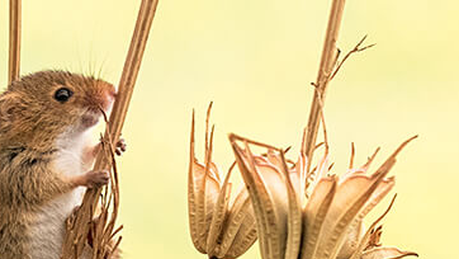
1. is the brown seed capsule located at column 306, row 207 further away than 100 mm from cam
yes
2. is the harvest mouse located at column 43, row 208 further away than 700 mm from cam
no
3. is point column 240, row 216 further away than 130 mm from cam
yes
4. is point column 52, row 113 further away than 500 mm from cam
no
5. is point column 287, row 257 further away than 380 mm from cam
no
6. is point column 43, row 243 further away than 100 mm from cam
yes
